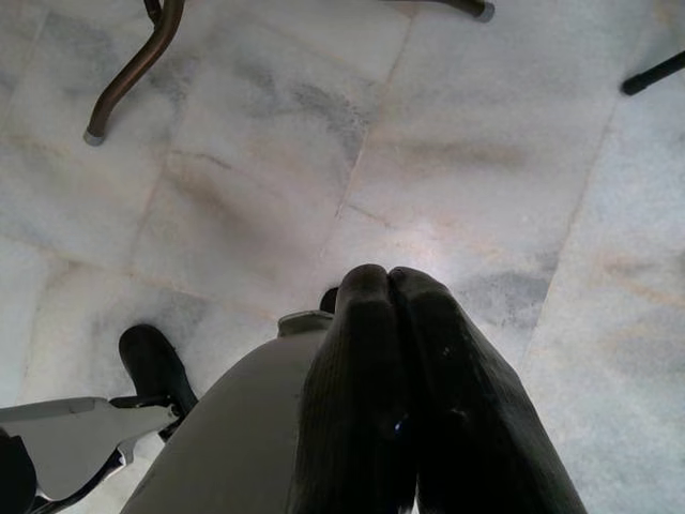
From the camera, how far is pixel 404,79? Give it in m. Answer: Roughly 0.648 metres.
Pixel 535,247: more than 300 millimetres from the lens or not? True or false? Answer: true
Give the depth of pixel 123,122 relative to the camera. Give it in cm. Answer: Around 66.3 centimetres.
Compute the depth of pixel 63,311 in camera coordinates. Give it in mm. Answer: Approximately 651 millimetres.
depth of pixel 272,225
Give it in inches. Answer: 25.3 inches.
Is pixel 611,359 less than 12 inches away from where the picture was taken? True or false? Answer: false
